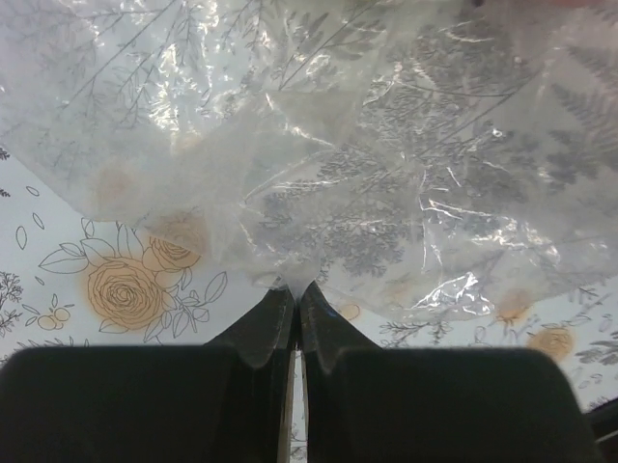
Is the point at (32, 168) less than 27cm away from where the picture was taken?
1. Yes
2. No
1. Yes
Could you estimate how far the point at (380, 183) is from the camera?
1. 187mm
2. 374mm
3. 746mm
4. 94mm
1. 187mm
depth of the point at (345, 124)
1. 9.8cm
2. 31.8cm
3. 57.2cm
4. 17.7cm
4. 17.7cm
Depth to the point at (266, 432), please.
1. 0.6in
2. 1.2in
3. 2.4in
3. 2.4in
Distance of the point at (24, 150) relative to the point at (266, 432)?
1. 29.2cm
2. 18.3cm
2. 18.3cm
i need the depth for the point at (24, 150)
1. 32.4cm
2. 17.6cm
2. 17.6cm
